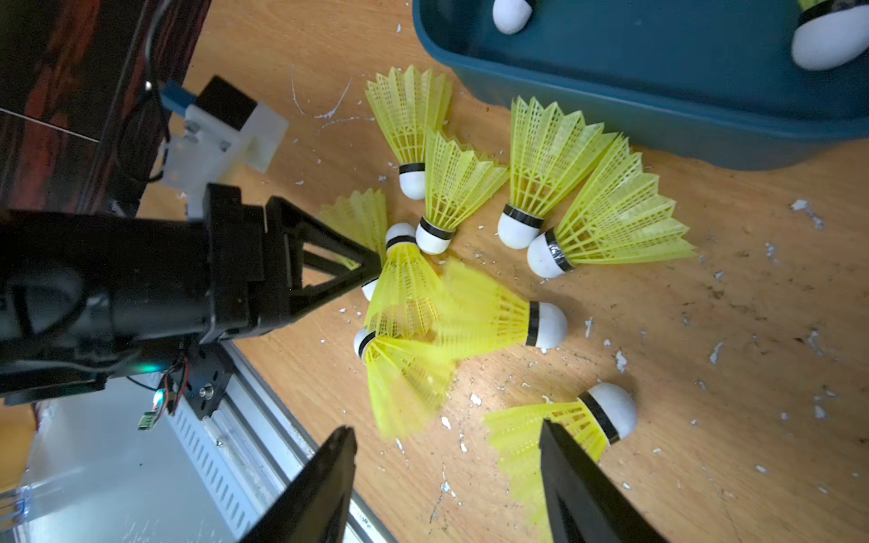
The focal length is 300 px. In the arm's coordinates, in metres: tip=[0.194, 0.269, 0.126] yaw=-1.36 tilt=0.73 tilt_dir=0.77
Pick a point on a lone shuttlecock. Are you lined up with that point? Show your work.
Lone shuttlecock: pixel (606, 413)
Spot straight below the gripper: (514, 376)
Gap right in the image ≈ 0.051 m
Gap up in the image ≈ -0.009 m
Image right, in the arm's axes = (cos(yaw), sin(yaw)) = (cos(-1.36), sin(-1.36)) = (0.209, -0.978)
Image up, in the arm's axes = (-sin(yaw), cos(yaw)) = (0.978, 0.209)
Move = gap right * image right + gap up * image up = 0.051 * (0.209, -0.978) + (-0.009) * (0.978, 0.209) = (0.002, -0.052) m
Target = tip + move = (0.194, 0.269) + (0.002, -0.052) = (0.196, 0.217) m
Distance to move = sqrt(0.002^2 + (-0.052)^2) = 0.052 m
Lined up (within 0.02 m)? 0.052 >= 0.02, so no
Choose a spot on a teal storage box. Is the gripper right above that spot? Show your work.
Teal storage box: pixel (658, 108)
Spot straight below the gripper: (514, 376)
Gap right in the image ≈ 0.078 m
Gap up in the image ≈ 0.124 m
Image right, in the arm's axes = (cos(yaw), sin(yaw)) = (cos(-1.36), sin(-1.36)) = (0.209, -0.978)
Image up, in the arm's axes = (-sin(yaw), cos(yaw)) = (0.978, 0.209)
Move = gap right * image right + gap up * image up = 0.078 * (0.209, -0.978) + 0.124 * (0.978, 0.209) = (0.138, -0.050) m
Target = tip + move = (0.194, 0.269) + (0.138, -0.050) = (0.332, 0.219) m
Distance to move = sqrt(0.138^2 + (-0.050)^2) = 0.147 m
Lined up (within 0.02 m)? 0.147 >= 0.02, so no
